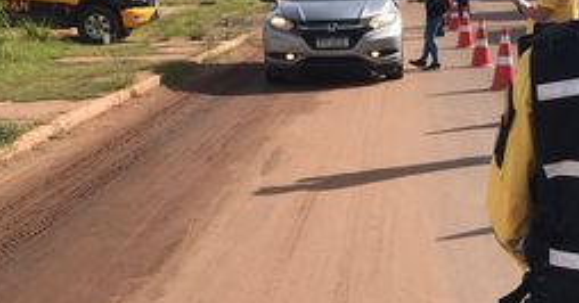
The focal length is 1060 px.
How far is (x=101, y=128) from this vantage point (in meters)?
11.2

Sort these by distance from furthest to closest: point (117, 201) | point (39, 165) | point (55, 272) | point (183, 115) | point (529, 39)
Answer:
point (183, 115)
point (39, 165)
point (117, 201)
point (55, 272)
point (529, 39)

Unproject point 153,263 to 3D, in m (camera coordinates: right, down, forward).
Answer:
(-0.76, 0.63, 6.21)

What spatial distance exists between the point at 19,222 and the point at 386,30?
7.61m

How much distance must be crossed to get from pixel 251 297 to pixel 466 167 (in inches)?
135

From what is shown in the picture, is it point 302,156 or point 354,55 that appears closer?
point 302,156

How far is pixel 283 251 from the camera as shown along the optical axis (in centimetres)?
632

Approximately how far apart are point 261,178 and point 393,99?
4639 mm

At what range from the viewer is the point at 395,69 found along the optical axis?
14440mm

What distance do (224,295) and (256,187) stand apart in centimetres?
255

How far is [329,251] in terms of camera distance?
6265 millimetres

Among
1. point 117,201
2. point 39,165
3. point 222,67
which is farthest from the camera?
point 222,67

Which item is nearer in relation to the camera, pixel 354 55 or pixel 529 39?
pixel 529 39

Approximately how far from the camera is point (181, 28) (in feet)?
78.8

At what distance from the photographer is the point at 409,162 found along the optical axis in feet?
28.6

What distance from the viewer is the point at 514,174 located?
2.05 metres

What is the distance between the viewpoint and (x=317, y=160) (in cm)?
899

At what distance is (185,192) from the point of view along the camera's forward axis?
8.05 metres

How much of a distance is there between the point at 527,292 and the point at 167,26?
23.4 metres

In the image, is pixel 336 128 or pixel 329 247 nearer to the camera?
pixel 329 247

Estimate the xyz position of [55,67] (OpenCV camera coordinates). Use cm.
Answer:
(-344, -126, 1615)

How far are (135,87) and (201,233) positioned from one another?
7.10 metres

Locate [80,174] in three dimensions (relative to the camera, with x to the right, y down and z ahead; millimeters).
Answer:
(-1689, 181, 8924)
